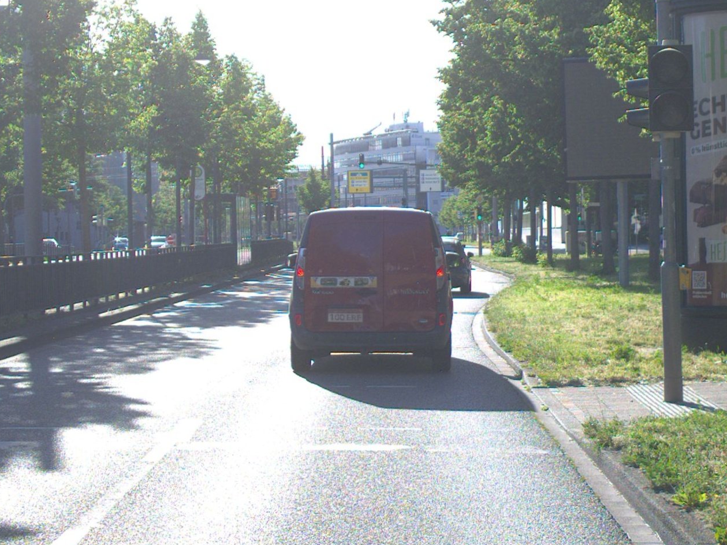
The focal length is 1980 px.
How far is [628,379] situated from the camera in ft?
66.8

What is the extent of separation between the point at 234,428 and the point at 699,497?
6.00 metres

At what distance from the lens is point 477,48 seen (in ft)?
191

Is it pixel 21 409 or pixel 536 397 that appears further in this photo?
pixel 536 397

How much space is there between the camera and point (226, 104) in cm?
4909

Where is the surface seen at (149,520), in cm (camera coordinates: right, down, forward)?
(-118, 136, 1099)

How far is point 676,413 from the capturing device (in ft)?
56.0

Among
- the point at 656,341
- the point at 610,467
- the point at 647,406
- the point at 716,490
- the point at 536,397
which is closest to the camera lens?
the point at 716,490

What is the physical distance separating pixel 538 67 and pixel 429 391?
3907 cm

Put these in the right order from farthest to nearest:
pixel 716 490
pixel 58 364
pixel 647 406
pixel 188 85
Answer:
pixel 188 85 → pixel 58 364 → pixel 647 406 → pixel 716 490

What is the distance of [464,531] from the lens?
10649 millimetres

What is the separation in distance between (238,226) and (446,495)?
5781cm

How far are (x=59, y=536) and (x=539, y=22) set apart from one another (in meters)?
42.1

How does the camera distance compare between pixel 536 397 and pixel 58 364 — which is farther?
pixel 58 364

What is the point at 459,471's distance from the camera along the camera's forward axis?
1319 centimetres

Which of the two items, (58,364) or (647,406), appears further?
(58,364)

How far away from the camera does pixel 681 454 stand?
12.7 meters

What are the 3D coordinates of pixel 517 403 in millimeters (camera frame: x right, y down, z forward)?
(1444, 1221, 18484)

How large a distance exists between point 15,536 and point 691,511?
3.54 metres

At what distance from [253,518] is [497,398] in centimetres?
818

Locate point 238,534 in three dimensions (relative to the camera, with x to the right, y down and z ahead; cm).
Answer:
(-66, 138, 1049)

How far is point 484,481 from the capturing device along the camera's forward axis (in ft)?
41.8

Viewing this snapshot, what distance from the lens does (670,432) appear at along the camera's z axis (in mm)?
14506
